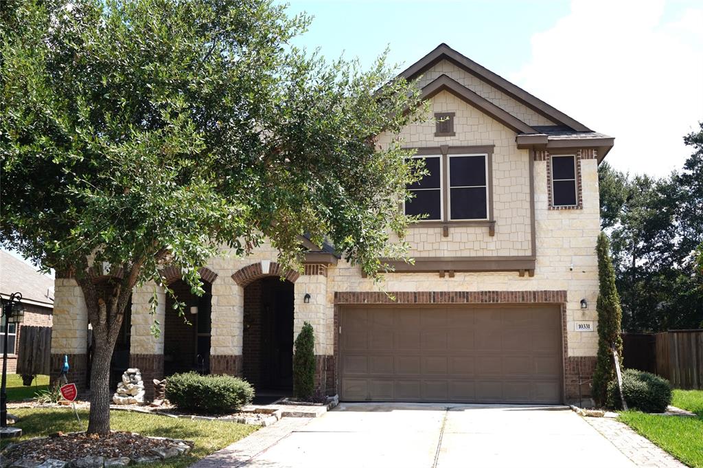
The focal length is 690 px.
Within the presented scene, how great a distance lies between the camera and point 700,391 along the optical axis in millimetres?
17688

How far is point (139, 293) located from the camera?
1680 cm

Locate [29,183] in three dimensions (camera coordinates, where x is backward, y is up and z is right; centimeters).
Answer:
(-923, 67, -429)

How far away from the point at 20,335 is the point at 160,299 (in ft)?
28.2

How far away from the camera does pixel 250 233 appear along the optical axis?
1055cm

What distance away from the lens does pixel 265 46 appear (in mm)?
10656

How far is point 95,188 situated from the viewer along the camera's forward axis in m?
8.60

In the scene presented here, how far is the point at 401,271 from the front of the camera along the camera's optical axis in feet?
54.9

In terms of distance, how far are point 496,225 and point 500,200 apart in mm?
618

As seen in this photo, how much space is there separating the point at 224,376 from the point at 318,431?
2.85 m

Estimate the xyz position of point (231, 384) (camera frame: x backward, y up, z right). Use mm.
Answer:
(-13836, -2999, -2389)

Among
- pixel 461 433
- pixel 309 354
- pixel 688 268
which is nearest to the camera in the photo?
pixel 461 433

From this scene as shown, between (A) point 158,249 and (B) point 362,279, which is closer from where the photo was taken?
(A) point 158,249

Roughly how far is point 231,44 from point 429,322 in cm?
892

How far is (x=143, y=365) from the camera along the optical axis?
16.5 meters

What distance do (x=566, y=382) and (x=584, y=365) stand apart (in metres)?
0.56

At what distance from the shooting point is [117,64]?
9.60 metres

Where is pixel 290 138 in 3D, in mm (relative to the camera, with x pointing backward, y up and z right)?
(-10633, 1463, -942)

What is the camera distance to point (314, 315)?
16375mm

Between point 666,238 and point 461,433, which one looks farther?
point 666,238

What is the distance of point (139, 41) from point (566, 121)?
1120 cm

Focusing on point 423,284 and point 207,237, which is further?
point 423,284

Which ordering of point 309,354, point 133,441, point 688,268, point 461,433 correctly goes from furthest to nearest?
point 688,268 > point 309,354 > point 461,433 > point 133,441
